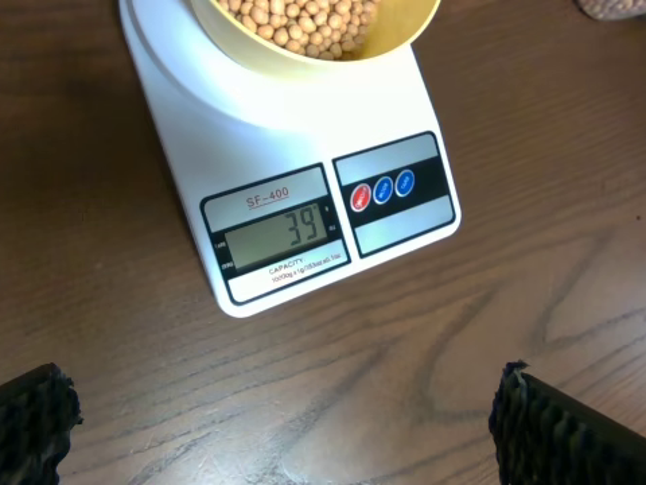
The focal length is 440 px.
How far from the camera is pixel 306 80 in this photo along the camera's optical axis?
0.636 feet

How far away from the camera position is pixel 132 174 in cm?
21.4

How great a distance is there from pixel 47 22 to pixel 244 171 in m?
0.125

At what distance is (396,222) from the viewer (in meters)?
0.247

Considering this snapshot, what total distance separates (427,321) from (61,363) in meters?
0.199

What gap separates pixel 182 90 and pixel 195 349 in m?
0.127

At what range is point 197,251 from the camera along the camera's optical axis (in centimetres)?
22.4

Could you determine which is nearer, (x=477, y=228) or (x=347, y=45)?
(x=347, y=45)

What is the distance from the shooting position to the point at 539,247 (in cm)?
30.5

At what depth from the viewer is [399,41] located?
0.189 metres

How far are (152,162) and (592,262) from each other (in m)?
0.300

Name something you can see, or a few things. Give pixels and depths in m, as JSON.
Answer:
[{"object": "display", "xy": [283, 232], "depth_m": 0.221}, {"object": "scale", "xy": [284, 135], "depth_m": 0.221}]

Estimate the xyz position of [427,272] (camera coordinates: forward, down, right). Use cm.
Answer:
(27.1, 1.8, 6.2)

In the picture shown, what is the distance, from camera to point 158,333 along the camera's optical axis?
0.212 m

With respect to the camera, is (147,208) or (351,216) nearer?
(147,208)

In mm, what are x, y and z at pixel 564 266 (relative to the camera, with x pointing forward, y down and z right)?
(311, 16, 164)

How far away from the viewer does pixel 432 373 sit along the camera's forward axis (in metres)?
0.266
